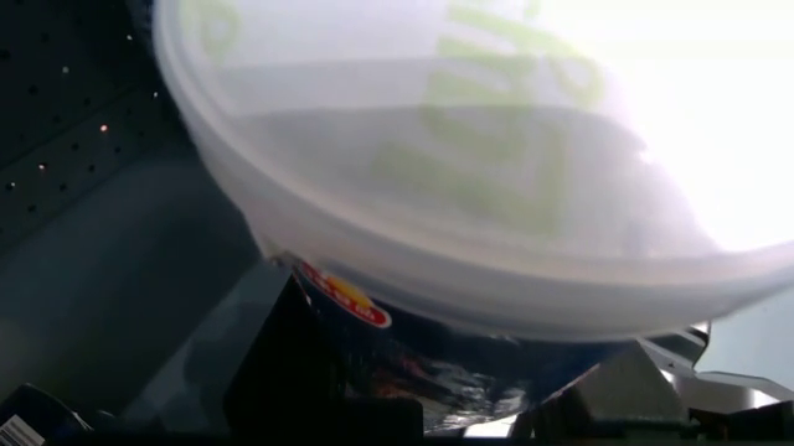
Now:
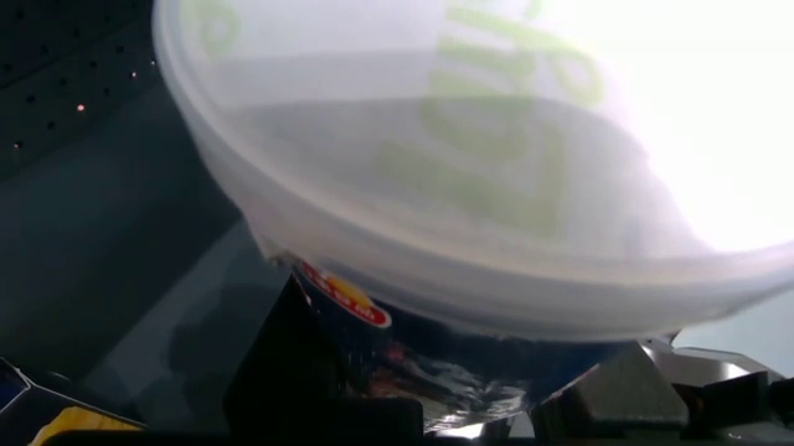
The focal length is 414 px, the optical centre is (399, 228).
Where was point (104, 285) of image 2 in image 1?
[134, 310]
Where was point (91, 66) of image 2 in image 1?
[126, 113]
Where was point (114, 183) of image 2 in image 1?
[144, 217]
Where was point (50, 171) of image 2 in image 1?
[89, 208]
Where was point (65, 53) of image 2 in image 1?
[104, 104]
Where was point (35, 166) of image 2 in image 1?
[77, 204]
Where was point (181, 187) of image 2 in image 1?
[203, 219]
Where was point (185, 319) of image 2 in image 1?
[205, 340]
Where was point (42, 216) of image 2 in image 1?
[82, 248]
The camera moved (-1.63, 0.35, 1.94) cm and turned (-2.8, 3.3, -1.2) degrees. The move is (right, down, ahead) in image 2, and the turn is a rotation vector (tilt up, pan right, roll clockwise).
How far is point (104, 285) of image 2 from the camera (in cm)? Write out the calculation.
Match in image 1: (134, 310)
Lens distortion: small
Without the rotation = (134, 310) rotated by (2.8, -3.3, 1.2) degrees = (100, 286)
Parallax in x = 100 - 104 = -4 px, too small to triangulate
Estimated depth ≈ 25.6 cm
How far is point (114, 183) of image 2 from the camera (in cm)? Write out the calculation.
Match in image 1: (144, 217)
Lens distortion: small
Without the rotation = (144, 217) rotated by (2.8, -3.3, 1.2) degrees = (110, 190)
Parallax in y = 190 - 183 = 7 px, too small to triangulate
Estimated depth ≈ 29.8 cm
